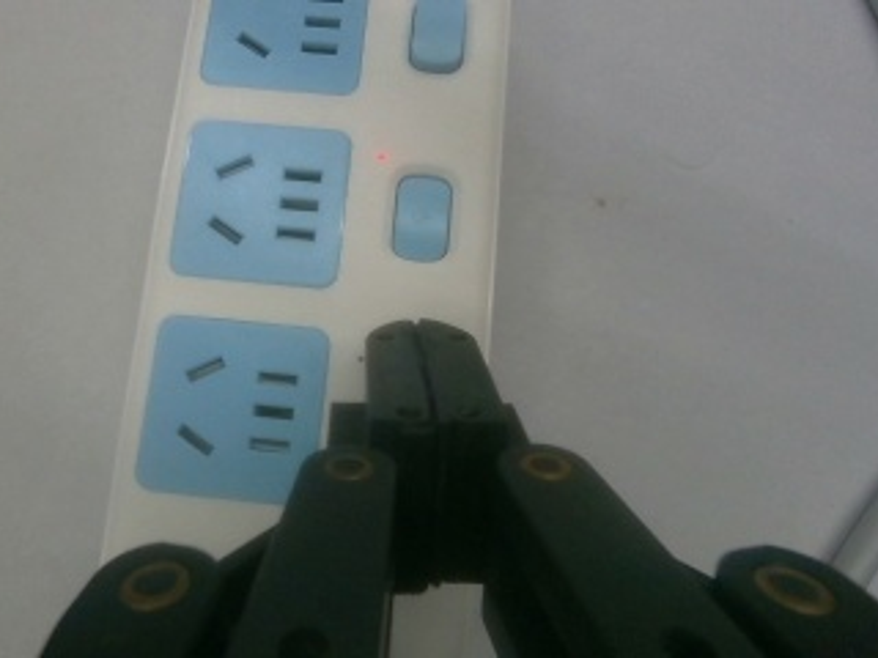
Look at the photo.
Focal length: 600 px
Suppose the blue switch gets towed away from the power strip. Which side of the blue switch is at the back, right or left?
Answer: left
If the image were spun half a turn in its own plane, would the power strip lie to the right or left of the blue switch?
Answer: right
